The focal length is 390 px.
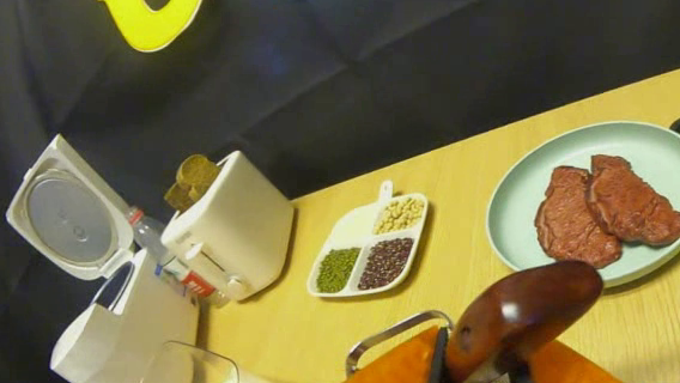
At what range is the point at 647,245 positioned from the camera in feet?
0.701

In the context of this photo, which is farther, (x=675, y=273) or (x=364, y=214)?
(x=364, y=214)

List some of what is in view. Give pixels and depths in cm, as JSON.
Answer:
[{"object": "pale green plate", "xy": [661, 168], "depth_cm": 23.8}, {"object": "wooden spoon", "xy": [524, 310], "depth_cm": 7.4}, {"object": "white divided dish", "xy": [368, 244], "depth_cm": 45.4}]

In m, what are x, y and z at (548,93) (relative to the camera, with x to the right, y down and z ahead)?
(0.303, -0.166, 0.491)

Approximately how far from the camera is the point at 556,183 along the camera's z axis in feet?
1.011

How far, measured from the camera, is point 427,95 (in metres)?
0.573

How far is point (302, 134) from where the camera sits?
71.9 cm

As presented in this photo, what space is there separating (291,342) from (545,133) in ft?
1.377

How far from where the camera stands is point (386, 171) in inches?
23.07

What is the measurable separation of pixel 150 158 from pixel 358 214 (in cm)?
67.2

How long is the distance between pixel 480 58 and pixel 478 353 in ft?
1.700

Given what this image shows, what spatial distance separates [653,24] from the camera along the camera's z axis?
0.347 meters

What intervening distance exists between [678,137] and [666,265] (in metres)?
0.130

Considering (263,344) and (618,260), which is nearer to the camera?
(618,260)

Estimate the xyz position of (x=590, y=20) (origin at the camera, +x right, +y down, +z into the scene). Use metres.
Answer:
(0.323, -0.269, 0.391)

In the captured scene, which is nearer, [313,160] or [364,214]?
[364,214]

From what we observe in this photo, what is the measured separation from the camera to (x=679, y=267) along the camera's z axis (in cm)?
18.6

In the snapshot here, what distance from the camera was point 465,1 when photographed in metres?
0.452
